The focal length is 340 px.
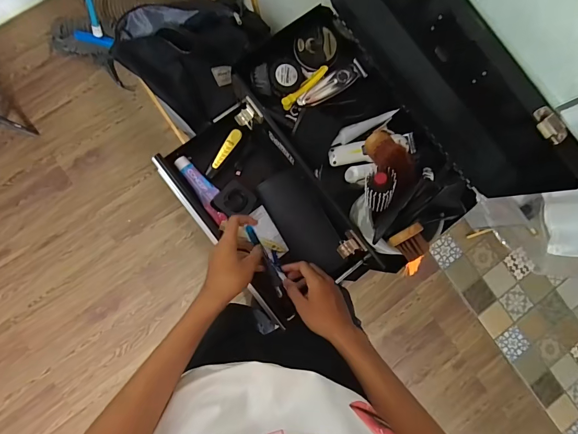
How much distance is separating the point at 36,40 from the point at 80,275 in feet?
3.680

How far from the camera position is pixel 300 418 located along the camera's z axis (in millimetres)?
354

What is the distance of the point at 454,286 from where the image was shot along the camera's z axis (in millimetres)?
1540

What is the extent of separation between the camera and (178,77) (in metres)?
0.967

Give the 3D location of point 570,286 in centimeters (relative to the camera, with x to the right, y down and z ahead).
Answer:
(128.2, 31.7, 156.1)

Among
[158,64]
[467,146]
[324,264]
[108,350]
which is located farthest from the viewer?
[108,350]

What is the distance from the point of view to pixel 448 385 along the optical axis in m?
1.520

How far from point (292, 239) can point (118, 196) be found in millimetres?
1124

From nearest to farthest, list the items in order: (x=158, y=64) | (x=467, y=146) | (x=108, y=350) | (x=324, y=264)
(x=467, y=146)
(x=324, y=264)
(x=158, y=64)
(x=108, y=350)

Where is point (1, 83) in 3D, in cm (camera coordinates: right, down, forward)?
(-124.7, -58.0, 149.0)

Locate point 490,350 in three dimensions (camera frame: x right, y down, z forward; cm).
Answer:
(90.2, 59.6, 153.3)

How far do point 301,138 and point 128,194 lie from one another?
1.121 meters

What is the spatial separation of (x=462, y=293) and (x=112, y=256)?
5.074 ft

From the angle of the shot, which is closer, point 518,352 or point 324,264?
point 324,264

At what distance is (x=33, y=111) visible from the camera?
1.531 m

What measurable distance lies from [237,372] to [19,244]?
148.2 centimetres

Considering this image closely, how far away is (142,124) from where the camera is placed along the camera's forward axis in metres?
1.519

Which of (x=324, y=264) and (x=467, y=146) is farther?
(x=324, y=264)

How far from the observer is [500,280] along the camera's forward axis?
1.539m

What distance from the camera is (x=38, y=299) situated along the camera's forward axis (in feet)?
4.624

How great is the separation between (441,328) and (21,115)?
6.854 feet

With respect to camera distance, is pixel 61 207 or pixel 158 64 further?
pixel 61 207

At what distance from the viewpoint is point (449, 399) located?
4.990 ft
